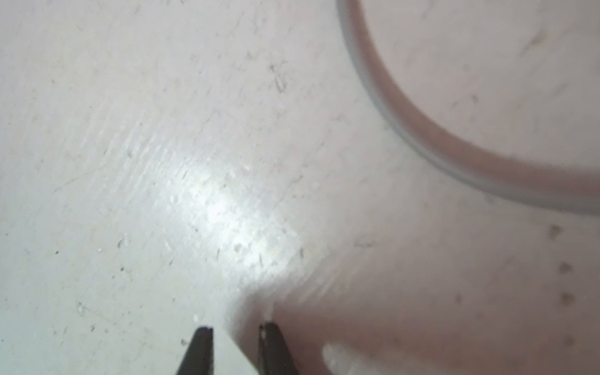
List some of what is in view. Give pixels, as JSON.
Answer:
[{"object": "cable", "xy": [365, 53]}]

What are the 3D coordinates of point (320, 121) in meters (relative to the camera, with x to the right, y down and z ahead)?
(0.004, -0.015, 0.089)

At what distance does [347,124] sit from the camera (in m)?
0.087

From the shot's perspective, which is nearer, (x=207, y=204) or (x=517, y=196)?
(x=517, y=196)

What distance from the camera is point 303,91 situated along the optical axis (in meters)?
0.089

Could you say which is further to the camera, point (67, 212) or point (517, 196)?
point (67, 212)

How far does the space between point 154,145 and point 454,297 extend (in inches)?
3.47

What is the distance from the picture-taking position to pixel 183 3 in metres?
0.098

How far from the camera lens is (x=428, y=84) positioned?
0.080 m

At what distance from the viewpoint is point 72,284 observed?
0.134 meters

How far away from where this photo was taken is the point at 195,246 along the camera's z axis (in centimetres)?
10.9

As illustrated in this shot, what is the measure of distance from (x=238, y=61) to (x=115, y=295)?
0.090 metres

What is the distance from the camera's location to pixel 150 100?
0.352ft

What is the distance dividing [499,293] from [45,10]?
0.168 metres

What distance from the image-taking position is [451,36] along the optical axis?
0.251ft

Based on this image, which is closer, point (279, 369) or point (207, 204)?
point (279, 369)

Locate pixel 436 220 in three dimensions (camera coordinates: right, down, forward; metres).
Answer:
(0.028, 0.006, 0.084)
